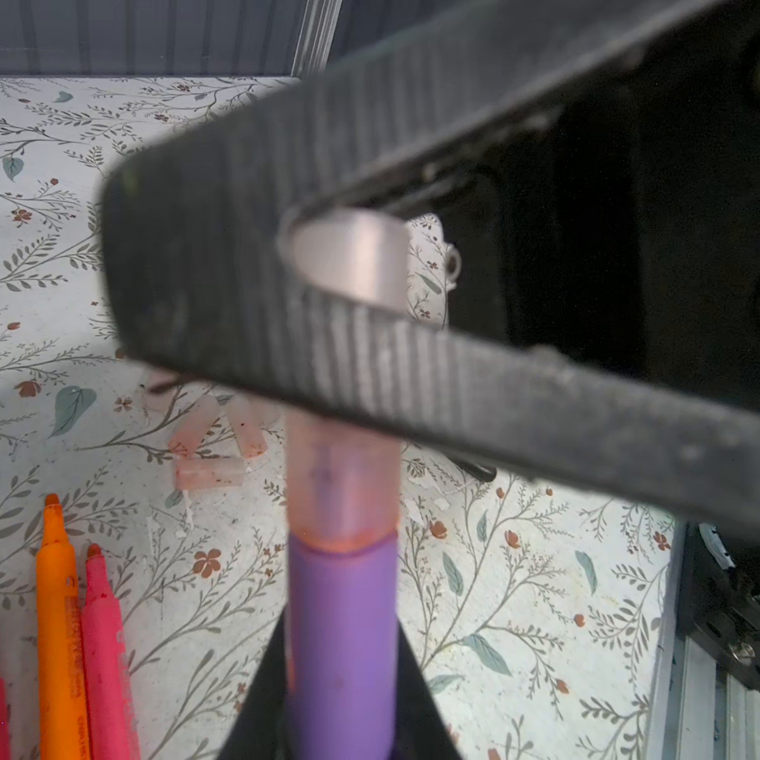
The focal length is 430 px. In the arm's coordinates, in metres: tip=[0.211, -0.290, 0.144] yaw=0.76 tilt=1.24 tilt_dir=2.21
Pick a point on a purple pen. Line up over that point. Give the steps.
Purple pen: at (342, 631)
Where the gripper would land: (241, 709)
Offset right in the picture ≈ -0.016 m (as if seen from straight overhead; perspective puts the point's pixel right of the landing spot)
Offset up in the picture ≈ -0.015 m (as if seen from straight overhead; perspective puts the point's pixel above the landing spot)
Picture right, in the arm's axes = (cos(yaw), sin(yaw)) = (cos(0.76), sin(0.76)) = (0.725, 0.689)
Picture up, in the arm's axes = (-sin(yaw), cos(yaw)) = (-0.689, 0.725)
Move = offset right × picture right + offset up × picture up = -0.016 × (0.725, 0.689) + (-0.015) × (-0.689, 0.725) = (-0.001, -0.022) m
New position = tip + move = (0.211, -0.290) + (-0.001, -0.022) = (0.210, -0.312) m
Distance to move = √((-0.001)² + (-0.022)²) = 0.022 m
Lined up before the move (within 0.02 m)? 0.022 ≥ 0.02, so no
